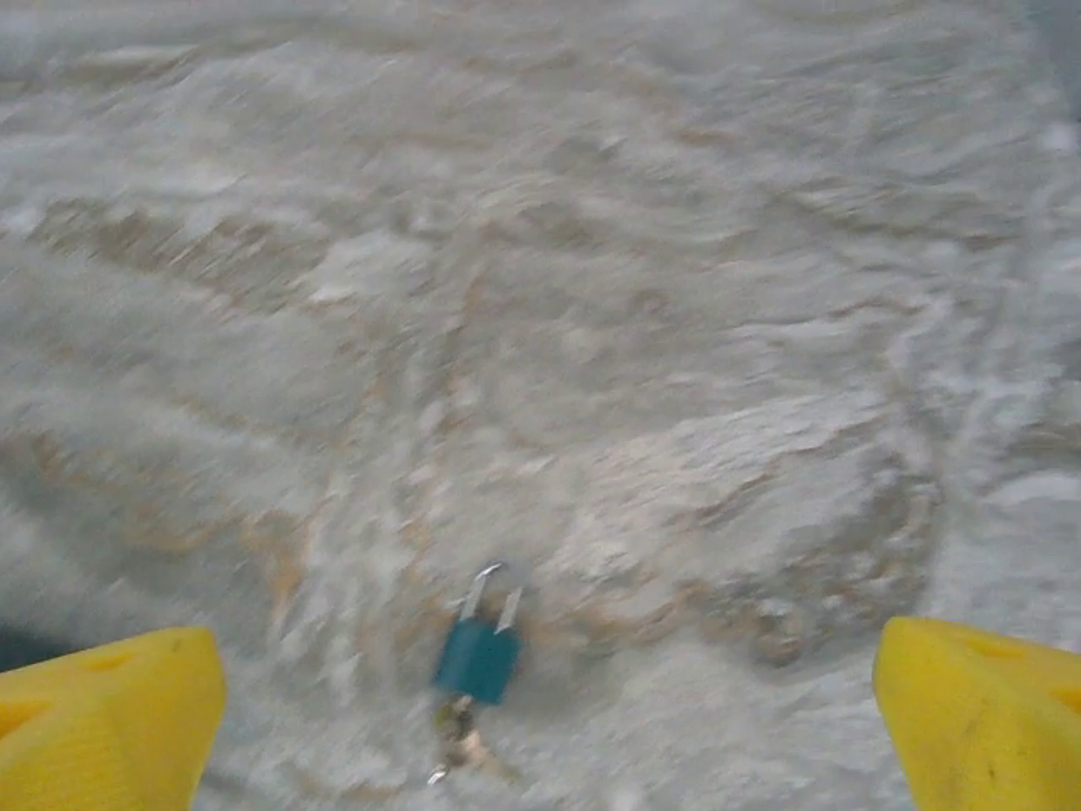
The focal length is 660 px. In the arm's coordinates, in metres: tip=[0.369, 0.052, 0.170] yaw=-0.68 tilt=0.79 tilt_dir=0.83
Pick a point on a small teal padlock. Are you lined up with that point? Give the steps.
Small teal padlock: pixel (478, 656)
Where the gripper would land, going straight down: (524, 642)
Offset right in the picture ~ -0.016 m
Offset up in the picture ~ -0.004 m
Picture right, in the arm's axes = (cos(yaw), sin(yaw)) = (cos(-0.68), sin(-0.68)) = (0.778, -0.629)
Picture up, in the arm's axes = (-sin(yaw), cos(yaw)) = (0.629, 0.778)
Move = offset right * picture right + offset up * picture up = -0.016 * (0.778, -0.629) + (-0.004) * (0.629, 0.778) = (-0.015, 0.007) m
Target = tip + move = (0.369, 0.052) + (-0.015, 0.007) = (0.354, 0.059) m
Distance to move = sqrt((-0.015)**2 + 0.007**2) = 0.017 m
Lined up (within 0.02 m)? 0.017 < 0.02, so yes
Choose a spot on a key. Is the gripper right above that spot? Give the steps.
Key: pixel (456, 744)
Where the gripper would land, going straight down: (524, 642)
Offset right in the picture ~ -0.023 m
Offset up in the picture ~ -0.032 m
Picture right, in the arm's axes = (cos(yaw), sin(yaw)) = (cos(-0.68), sin(-0.68)) = (0.778, -0.629)
Picture up, in the arm's axes = (-sin(yaw), cos(yaw)) = (0.629, 0.778)
Move = offset right * picture right + offset up * picture up = -0.023 * (0.778, -0.629) + (-0.032) * (0.629, 0.778) = (-0.038, -0.010) m
Target = tip + move = (0.369, 0.052) + (-0.038, -0.010) = (0.331, 0.042) m
Distance to move = sqrt((-0.038)**2 + (-0.010)**2) = 0.039 m
Lined up (within 0.02 m)? 0.039 >= 0.02, so no
